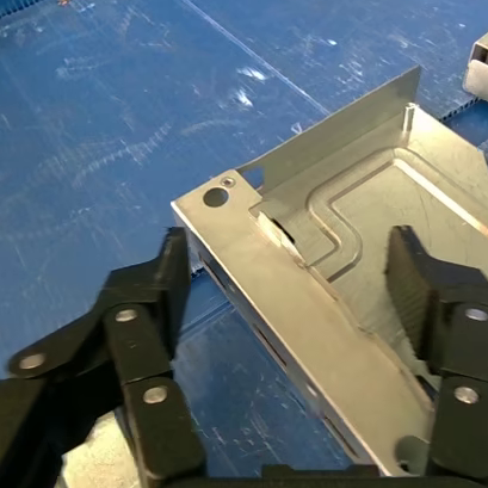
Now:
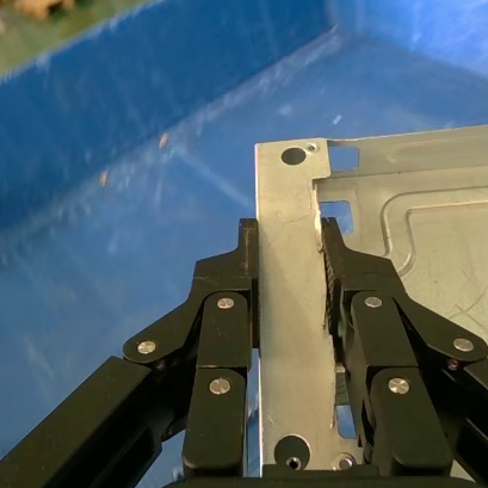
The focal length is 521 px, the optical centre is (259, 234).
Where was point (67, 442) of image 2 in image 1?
on the gripper
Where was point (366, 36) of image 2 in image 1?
out of view
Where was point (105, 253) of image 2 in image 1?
[53, 78]
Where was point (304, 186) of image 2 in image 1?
moved
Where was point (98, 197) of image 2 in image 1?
[55, 18]
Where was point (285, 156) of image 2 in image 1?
moved
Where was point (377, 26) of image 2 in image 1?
out of view
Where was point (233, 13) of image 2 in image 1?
out of view
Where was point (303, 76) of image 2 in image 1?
out of view
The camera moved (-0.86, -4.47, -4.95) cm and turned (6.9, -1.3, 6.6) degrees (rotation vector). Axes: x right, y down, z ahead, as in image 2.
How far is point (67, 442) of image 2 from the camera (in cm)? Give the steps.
Same point in image 1: it moves with the camera, so can't triangulate
Depth by eye ≈ 8.4 cm
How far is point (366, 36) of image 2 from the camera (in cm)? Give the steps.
Same point in image 1: out of view, so can't triangulate
Depth by eye ≈ 43.0 cm
